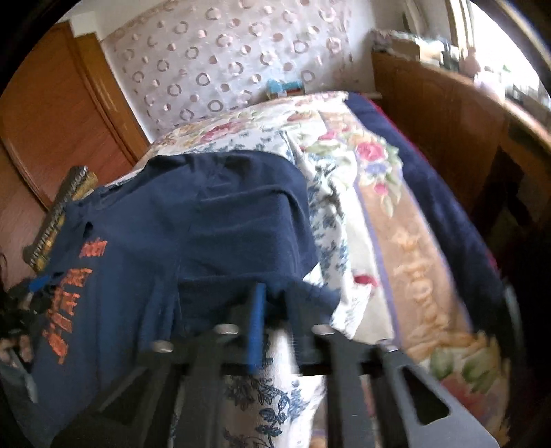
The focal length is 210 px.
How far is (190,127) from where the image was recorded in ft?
4.118

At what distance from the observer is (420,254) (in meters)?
0.360

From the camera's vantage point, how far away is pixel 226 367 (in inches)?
2.39

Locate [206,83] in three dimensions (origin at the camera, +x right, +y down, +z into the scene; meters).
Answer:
(-0.643, -1.388, 1.546)

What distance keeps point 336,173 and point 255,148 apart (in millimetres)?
364

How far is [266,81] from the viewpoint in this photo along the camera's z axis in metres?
1.572

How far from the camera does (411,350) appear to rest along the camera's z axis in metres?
0.255

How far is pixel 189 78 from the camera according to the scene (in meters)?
1.472

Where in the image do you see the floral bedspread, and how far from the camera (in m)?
(396, 241), 0.394 m

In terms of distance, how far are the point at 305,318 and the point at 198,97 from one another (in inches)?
86.04

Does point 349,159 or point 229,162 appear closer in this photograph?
point 229,162

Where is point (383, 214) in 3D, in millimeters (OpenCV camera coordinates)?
(250, -44, 448)

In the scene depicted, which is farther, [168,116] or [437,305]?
[168,116]

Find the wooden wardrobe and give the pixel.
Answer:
[52,121]

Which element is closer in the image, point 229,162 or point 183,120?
point 229,162

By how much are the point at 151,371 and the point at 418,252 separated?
45.8 centimetres

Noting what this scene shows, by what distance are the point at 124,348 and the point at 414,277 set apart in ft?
1.426

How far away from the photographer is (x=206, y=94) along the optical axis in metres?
1.631

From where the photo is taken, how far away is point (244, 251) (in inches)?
5.59
